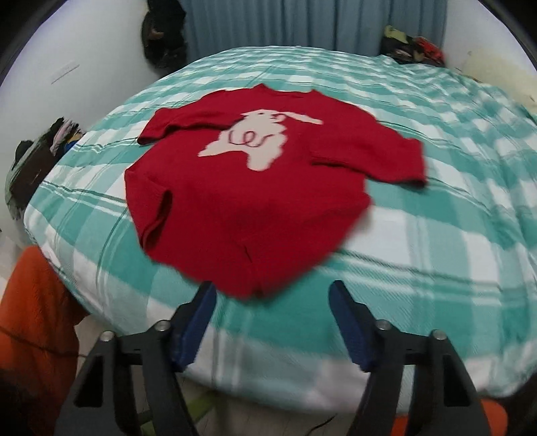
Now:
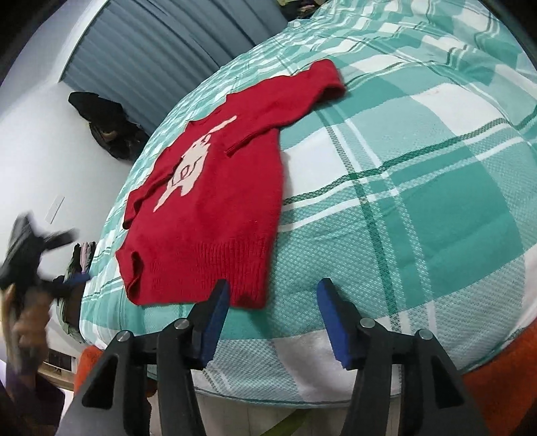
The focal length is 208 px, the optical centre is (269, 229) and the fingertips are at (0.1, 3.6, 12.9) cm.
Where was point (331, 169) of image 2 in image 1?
[401, 254]
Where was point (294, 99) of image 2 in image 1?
[386, 157]
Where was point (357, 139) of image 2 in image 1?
[424, 242]
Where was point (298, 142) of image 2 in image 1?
[381, 207]
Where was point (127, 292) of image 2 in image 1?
[141, 234]
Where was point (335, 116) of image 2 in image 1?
[412, 206]
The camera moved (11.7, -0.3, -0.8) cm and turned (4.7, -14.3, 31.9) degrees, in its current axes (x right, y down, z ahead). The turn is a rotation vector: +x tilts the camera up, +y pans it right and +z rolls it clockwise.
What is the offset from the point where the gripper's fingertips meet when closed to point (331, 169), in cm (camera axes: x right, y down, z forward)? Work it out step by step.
Match in image 1: (401, 254)
Lens distortion: too large to triangulate
Depth by eye ~ 14.4 cm
Right of the camera ~ 4.5 cm
Down from the camera ~ -4.4 cm
Offset = (right, down, depth) - fingertips = (4.5, -4.4, 14.4) - (0.1, 3.6, 12.9) = (4.4, -8.0, 1.5) cm
Between the fingers? no
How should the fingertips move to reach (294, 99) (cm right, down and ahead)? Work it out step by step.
Match in image 1: (386, 157)
Lens distortion: too large to triangulate
Depth by eye ~ 23.3 cm
Right of the camera ~ 3.2 cm
Down from the camera ~ -17.1 cm
Offset = (right, down, depth) - fingertips = (3.2, -17.1, 23.3) - (0.1, 3.6, 12.9) = (3.1, -20.7, 10.4) cm
Between the fingers? no
